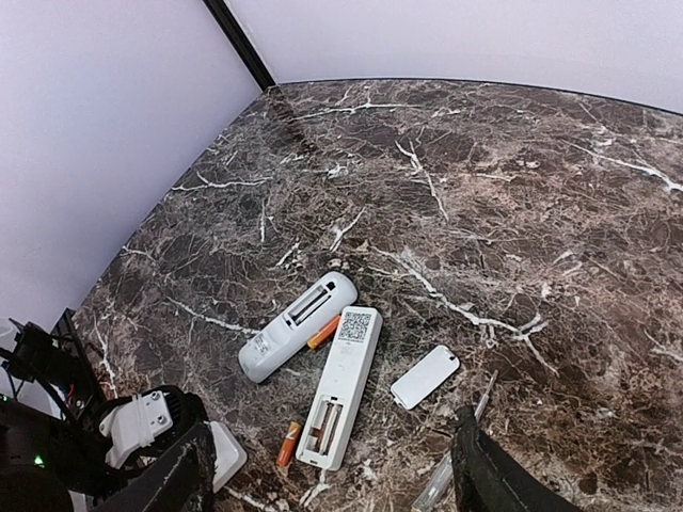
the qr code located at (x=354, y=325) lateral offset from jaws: Right by 20 mm.
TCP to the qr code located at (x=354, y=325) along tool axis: 206 mm.
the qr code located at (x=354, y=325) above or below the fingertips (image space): Above.
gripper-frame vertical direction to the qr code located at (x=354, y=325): Down.
